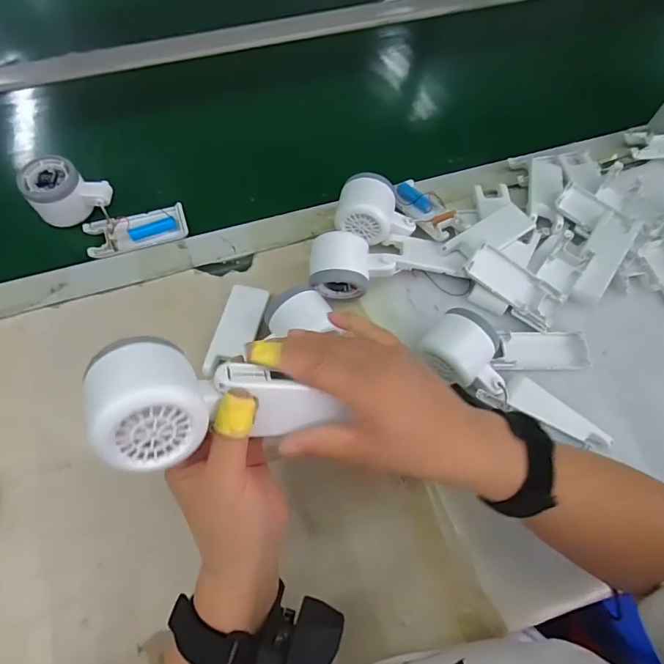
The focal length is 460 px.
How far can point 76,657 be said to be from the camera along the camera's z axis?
1.138 ft

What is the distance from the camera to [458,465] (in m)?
0.284

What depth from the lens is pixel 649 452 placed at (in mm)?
413

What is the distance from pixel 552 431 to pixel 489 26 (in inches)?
34.75

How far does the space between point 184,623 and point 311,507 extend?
0.443ft

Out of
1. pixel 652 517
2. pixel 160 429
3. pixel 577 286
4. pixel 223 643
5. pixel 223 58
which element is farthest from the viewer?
pixel 223 58

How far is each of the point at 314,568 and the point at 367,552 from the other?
46 millimetres

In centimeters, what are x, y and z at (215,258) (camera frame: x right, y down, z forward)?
(-12.6, -7.9, 49.5)

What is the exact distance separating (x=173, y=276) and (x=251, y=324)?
4.11 inches

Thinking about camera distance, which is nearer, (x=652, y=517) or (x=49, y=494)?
(x=652, y=517)

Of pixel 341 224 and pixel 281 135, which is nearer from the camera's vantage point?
pixel 341 224

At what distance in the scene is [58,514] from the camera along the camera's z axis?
0.391 m

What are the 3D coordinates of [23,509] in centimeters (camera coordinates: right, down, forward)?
(-26.4, 15.2, 39.2)

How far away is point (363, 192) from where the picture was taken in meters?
0.460

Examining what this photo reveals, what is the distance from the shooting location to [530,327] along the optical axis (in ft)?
1.501

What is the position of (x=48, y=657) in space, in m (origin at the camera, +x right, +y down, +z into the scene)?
(-0.213, 0.245, 0.346)

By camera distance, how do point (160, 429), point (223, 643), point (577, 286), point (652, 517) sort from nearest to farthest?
point (160, 429) → point (223, 643) → point (652, 517) → point (577, 286)

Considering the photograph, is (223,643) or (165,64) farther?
(165,64)

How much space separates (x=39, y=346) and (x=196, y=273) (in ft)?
0.532

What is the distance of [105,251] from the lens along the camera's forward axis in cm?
48.8

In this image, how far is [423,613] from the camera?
358 mm

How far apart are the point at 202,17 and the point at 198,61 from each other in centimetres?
32.9

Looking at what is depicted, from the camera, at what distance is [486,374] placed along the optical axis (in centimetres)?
41.6
